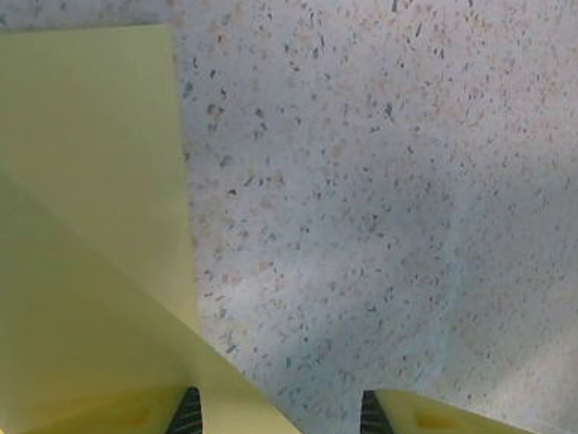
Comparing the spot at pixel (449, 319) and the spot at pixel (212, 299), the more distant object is the spot at pixel (449, 319).
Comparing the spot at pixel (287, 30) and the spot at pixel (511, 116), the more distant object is the spot at pixel (511, 116).
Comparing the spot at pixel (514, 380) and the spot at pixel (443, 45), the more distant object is the spot at pixel (514, 380).
